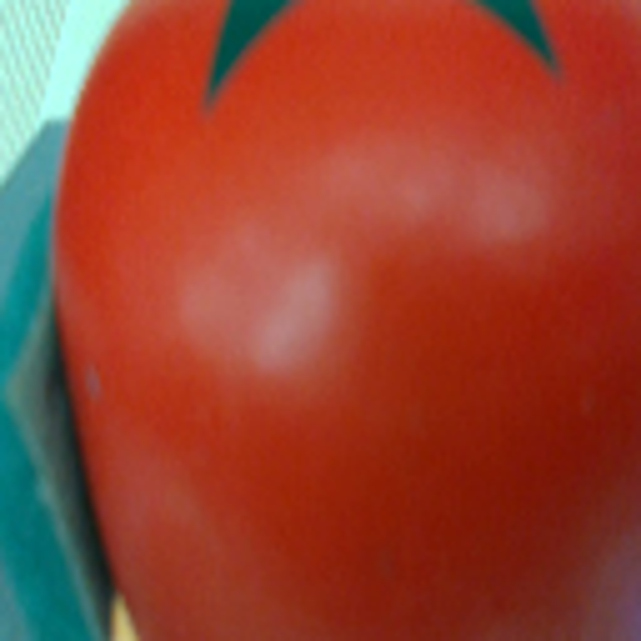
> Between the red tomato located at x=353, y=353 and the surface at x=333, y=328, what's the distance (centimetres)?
0.2
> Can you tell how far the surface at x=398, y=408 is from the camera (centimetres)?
4.4
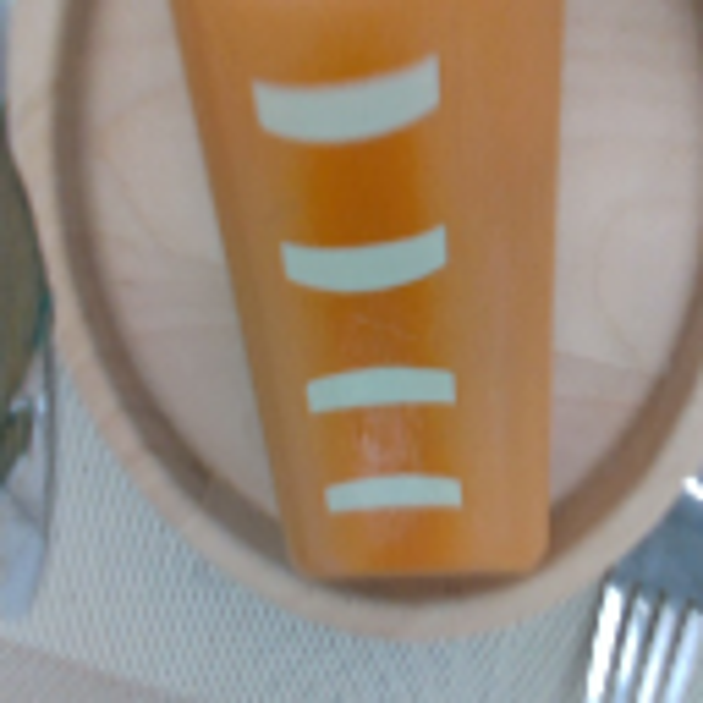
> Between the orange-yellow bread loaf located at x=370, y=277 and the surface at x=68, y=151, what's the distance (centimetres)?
5.7
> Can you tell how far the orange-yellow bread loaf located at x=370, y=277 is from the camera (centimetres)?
9.9
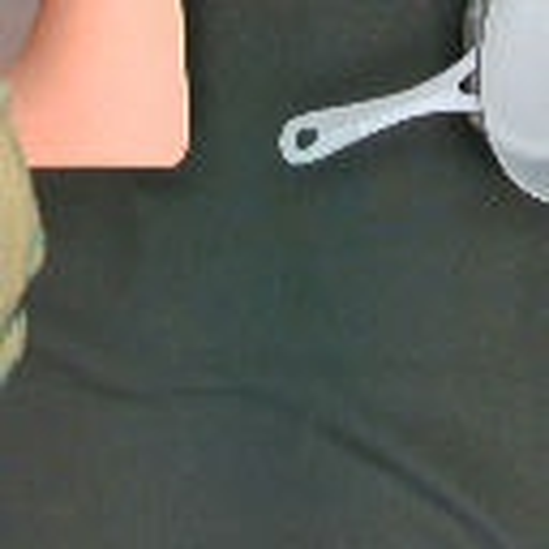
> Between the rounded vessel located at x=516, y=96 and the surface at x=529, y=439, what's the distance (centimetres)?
15.9
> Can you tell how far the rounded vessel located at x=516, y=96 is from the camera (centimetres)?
28.6
